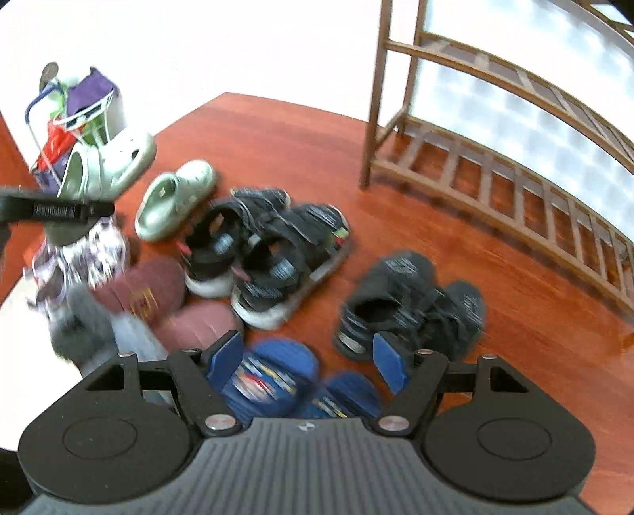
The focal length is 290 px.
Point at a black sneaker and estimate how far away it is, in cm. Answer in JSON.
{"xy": [300, 247], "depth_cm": 30.1}
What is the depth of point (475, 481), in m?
0.034
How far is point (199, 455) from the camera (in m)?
0.043
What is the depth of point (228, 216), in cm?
35.6
